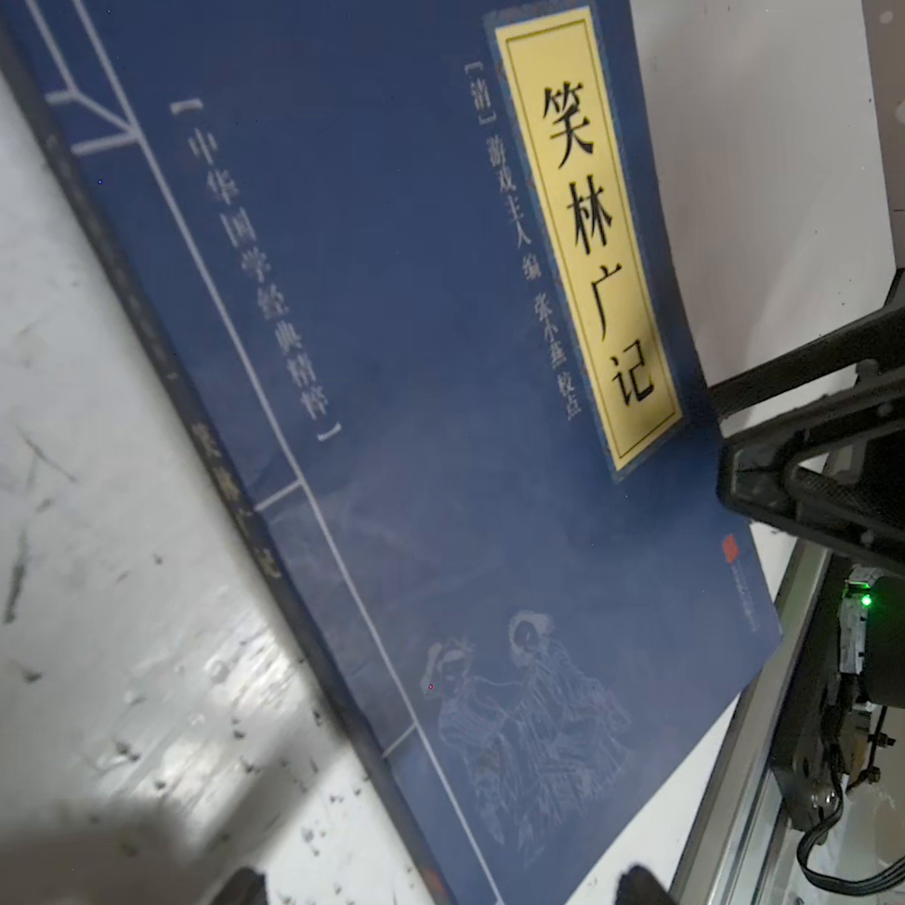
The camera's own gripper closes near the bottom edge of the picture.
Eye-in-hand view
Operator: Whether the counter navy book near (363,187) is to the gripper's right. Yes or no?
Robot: No
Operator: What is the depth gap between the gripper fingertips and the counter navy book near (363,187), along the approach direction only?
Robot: Roughly 61 millimeters
